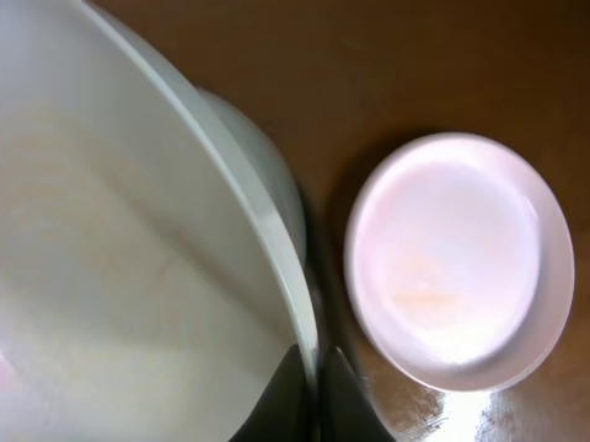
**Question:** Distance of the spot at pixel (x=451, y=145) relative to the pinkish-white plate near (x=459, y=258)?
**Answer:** Roughly 8.6 cm in a straight line.

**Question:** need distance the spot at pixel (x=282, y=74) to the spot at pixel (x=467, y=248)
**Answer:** Best guess: 19.3 cm.

